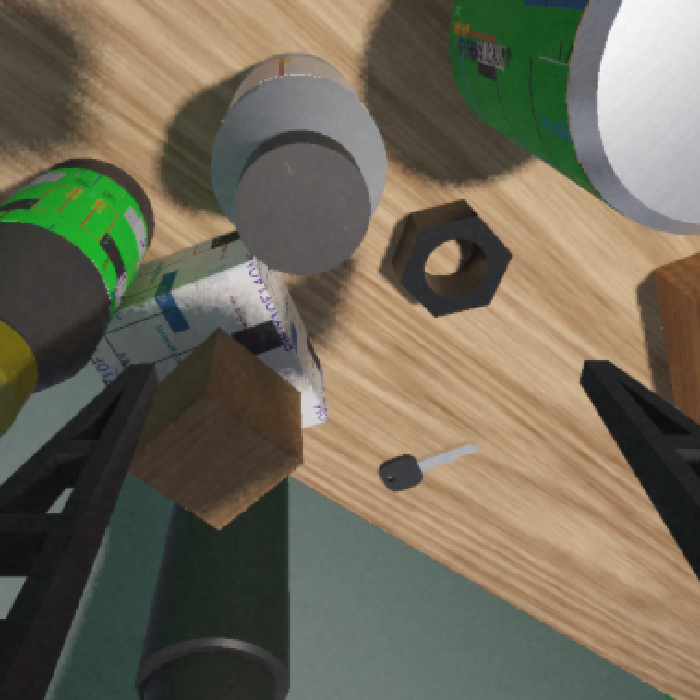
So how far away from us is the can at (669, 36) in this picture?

roughly 114 mm

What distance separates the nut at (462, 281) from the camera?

roughly 250 mm

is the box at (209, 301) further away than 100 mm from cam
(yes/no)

yes

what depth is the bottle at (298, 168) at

roughly 126 mm

